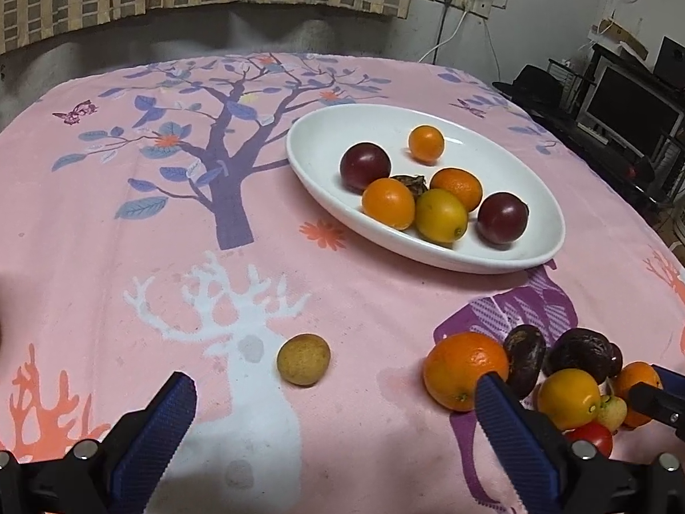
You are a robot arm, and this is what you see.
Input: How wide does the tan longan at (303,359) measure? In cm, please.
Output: 2.4 cm
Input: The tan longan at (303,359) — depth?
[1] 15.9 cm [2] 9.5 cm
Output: [1] 15.9 cm
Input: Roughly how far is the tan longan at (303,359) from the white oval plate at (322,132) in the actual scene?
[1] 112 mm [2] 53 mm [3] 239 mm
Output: [3] 239 mm
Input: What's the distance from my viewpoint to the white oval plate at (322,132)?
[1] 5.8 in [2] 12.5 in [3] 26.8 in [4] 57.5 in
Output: [2] 12.5 in
